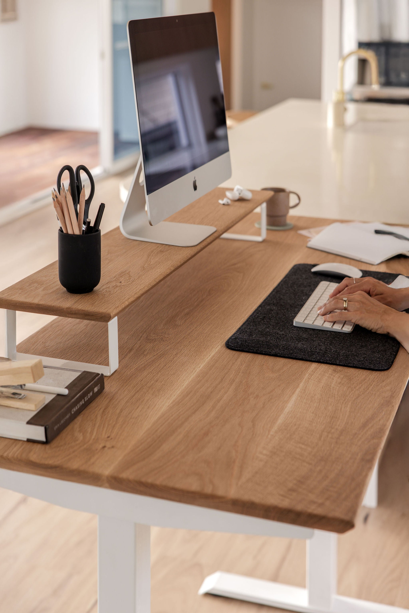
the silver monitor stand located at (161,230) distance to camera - 2.25 m
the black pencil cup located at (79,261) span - 0.11 m
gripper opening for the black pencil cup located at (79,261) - 0.08 m
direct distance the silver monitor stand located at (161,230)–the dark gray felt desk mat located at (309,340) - 0.46 m
